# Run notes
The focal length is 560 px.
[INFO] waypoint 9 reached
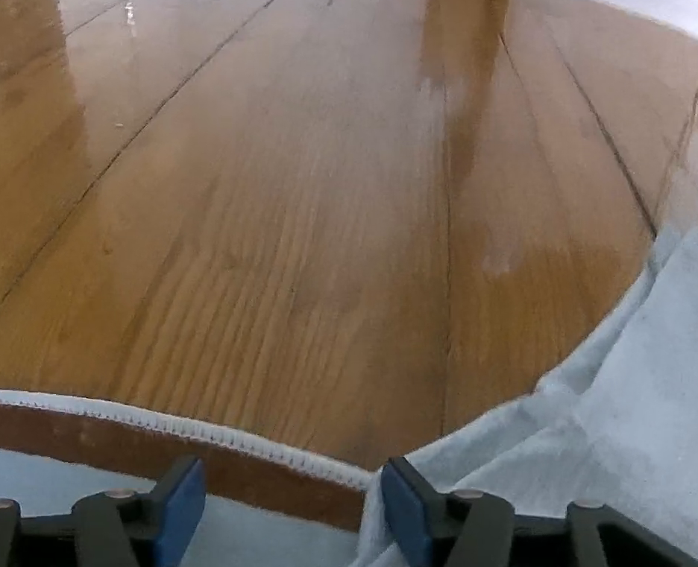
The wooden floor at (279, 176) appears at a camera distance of 314mm.
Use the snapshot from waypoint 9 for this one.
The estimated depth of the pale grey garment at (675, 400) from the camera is 199mm.
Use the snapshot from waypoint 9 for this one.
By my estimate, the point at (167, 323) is 225mm from the camera.
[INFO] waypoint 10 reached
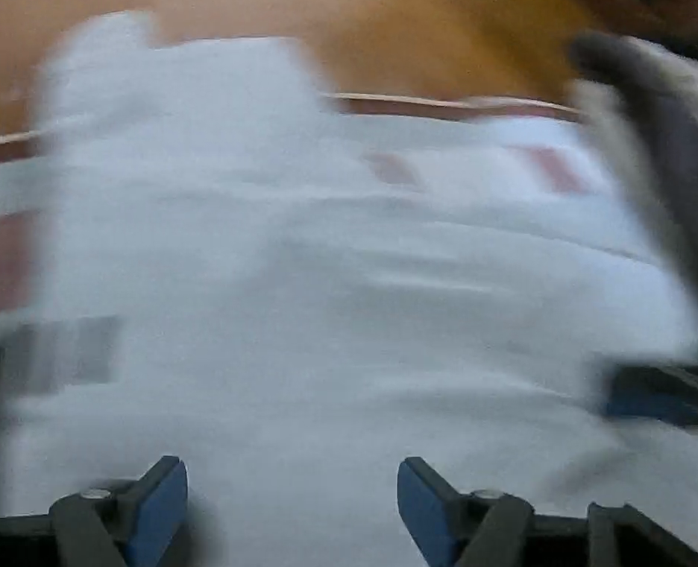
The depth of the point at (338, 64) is 413mm.
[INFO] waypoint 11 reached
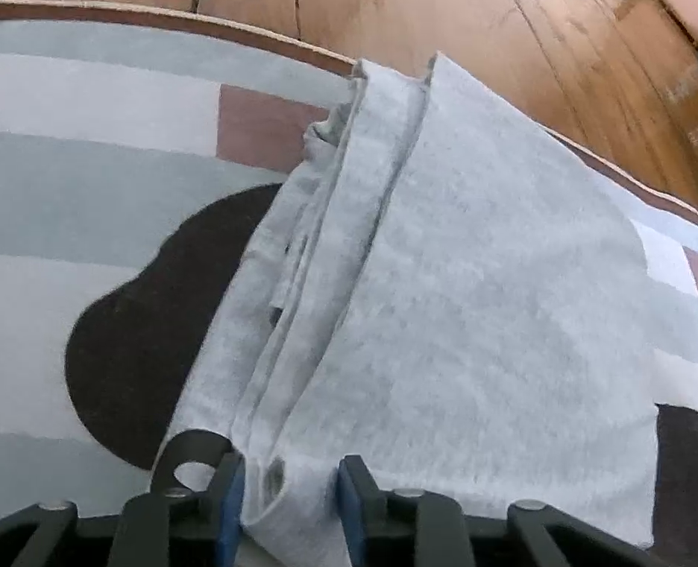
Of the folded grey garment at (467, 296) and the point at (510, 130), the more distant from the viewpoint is the point at (510, 130).
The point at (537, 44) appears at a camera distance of 509mm.
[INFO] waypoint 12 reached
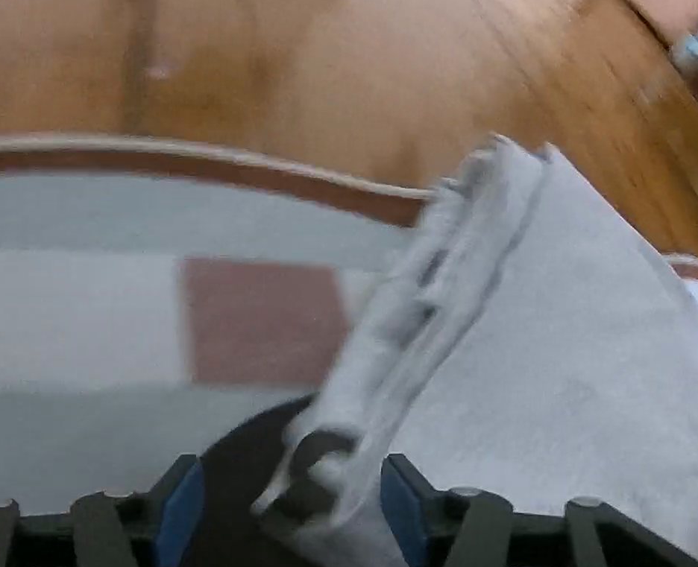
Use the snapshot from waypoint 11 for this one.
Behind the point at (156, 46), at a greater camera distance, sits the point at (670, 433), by 53mm.
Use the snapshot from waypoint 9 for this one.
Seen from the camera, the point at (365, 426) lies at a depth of 197mm.
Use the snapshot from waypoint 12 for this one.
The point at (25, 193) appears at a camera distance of 185mm.
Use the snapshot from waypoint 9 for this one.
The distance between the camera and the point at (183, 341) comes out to 218mm.
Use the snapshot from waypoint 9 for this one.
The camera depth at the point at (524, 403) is 189mm.
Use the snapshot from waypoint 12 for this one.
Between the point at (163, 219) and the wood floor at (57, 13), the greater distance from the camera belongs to the wood floor at (57, 13).
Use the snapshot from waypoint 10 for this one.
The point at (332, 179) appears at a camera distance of 317mm.
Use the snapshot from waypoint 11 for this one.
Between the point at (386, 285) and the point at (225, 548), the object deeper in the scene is the point at (386, 285).
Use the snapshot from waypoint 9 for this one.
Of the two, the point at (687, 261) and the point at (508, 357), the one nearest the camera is the point at (508, 357).
